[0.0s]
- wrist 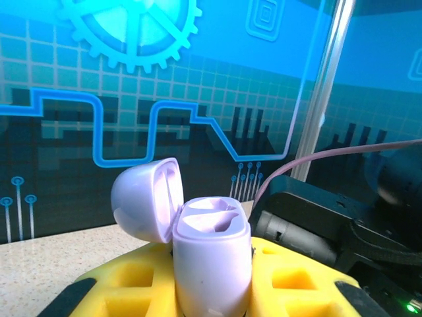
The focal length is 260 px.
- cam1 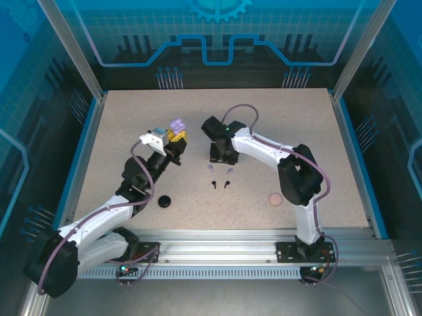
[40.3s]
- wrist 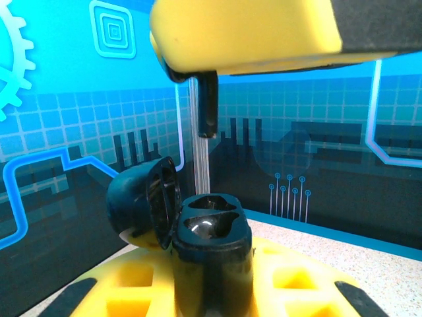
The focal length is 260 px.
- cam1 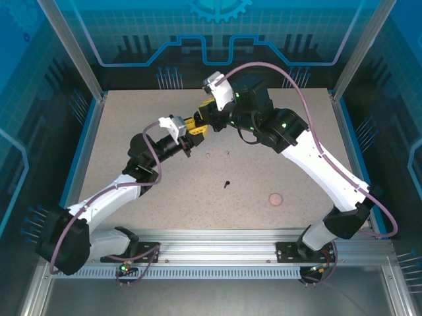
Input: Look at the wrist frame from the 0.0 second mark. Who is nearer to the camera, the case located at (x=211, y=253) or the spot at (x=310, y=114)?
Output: the case located at (x=211, y=253)
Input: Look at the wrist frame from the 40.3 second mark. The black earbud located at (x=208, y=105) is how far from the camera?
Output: 71 millimetres
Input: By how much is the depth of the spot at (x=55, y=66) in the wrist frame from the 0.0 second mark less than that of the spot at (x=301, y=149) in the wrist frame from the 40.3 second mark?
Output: 273 millimetres
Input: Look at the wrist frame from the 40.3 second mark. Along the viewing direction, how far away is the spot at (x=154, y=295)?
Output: 62 millimetres
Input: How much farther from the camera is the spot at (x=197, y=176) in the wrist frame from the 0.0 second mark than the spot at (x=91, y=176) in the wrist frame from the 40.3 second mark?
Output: 107 millimetres
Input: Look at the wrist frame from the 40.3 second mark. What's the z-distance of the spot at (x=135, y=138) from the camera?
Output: 679 millimetres
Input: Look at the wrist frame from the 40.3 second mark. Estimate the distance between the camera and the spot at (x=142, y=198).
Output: 66 millimetres
